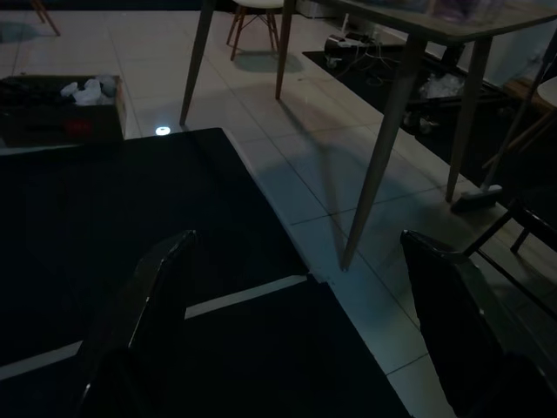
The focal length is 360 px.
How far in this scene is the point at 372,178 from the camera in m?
0.96

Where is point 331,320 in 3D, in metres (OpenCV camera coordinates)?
(0.140, 0.317, 0.999)

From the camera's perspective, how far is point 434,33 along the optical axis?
2.196ft

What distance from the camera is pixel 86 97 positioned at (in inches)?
53.77

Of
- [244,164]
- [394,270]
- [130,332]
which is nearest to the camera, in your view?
[130,332]

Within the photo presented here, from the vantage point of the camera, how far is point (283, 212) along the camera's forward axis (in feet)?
4.24

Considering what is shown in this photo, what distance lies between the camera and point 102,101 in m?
1.40

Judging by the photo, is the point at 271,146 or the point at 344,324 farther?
the point at 271,146

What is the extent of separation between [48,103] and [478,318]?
159.9 centimetres

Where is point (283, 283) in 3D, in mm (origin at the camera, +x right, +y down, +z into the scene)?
(6, 225, 1062)

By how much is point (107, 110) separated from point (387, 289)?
4.005 feet

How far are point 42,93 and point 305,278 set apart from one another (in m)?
1.17

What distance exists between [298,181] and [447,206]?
2.019 ft

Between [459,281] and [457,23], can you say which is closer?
[459,281]

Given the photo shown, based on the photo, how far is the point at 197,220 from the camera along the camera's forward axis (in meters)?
1.20

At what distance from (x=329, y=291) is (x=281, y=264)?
16.8 cm

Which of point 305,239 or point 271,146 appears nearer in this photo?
point 305,239

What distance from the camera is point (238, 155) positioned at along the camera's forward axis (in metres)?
1.52

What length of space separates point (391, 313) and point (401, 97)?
61.2cm

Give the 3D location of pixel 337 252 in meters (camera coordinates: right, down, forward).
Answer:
(0.187, 0.147, 1.188)

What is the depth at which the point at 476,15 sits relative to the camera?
0.75 metres

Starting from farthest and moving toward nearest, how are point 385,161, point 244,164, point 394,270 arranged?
1. point 244,164
2. point 394,270
3. point 385,161

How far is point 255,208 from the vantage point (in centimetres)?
128.6
